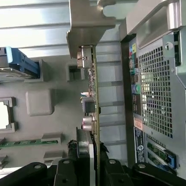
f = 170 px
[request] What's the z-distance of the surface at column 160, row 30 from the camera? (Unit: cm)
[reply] About 21.3 cm.
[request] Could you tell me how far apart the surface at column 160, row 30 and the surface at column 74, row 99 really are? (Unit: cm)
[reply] Around 18.6 cm.
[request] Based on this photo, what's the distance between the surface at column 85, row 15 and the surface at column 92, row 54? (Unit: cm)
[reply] Somewhere around 3.0 cm.
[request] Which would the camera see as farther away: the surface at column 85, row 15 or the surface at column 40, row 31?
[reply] The surface at column 40, row 31 sits farther back.
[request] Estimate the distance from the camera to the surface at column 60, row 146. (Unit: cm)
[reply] Roughly 32.4 cm from the viewpoint.
